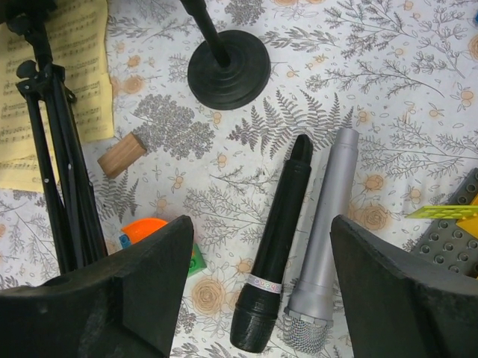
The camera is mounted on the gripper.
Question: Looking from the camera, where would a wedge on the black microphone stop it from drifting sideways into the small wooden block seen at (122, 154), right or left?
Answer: left

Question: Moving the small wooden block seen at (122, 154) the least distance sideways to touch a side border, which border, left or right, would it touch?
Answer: left

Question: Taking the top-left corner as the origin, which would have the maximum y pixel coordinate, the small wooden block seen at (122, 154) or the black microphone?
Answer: the black microphone

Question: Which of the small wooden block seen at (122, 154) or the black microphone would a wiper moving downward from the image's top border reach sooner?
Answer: the small wooden block

